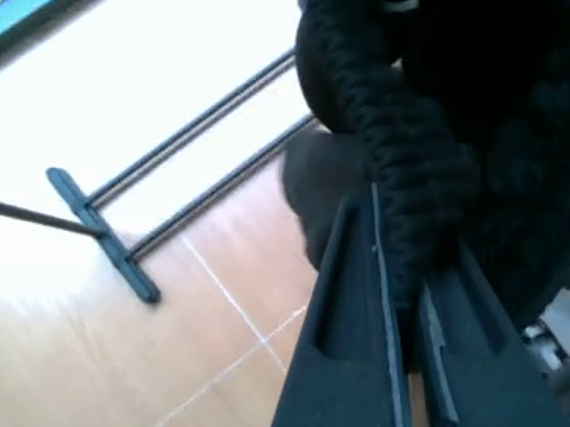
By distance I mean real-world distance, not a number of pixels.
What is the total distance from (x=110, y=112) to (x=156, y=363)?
607 millimetres

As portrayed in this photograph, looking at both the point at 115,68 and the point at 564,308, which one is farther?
the point at 115,68

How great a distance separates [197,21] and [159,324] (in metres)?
0.74

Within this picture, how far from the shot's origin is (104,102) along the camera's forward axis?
1303 mm

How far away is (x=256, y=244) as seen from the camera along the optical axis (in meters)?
1.26

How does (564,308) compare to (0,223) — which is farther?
(0,223)

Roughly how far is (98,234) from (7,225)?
0.24 metres

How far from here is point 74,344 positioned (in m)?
1.25

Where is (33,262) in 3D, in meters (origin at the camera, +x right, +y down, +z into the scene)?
(-0.585, 0.117, 1.283)

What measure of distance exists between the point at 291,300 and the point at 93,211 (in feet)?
1.68

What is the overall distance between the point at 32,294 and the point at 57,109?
1.450 ft

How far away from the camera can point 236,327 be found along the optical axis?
122.6 cm

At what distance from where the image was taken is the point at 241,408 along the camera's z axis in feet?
3.91

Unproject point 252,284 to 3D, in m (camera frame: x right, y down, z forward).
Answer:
(-0.077, 0.170, 1.243)

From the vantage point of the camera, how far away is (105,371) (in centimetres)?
122.9

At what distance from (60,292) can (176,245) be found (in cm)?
28.6

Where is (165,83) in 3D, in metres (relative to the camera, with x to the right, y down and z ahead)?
(-0.287, -0.315, 1.303)

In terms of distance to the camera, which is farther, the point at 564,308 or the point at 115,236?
the point at 115,236

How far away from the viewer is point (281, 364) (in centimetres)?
119.8

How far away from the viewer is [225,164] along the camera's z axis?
4.220 feet

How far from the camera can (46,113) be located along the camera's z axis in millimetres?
1305
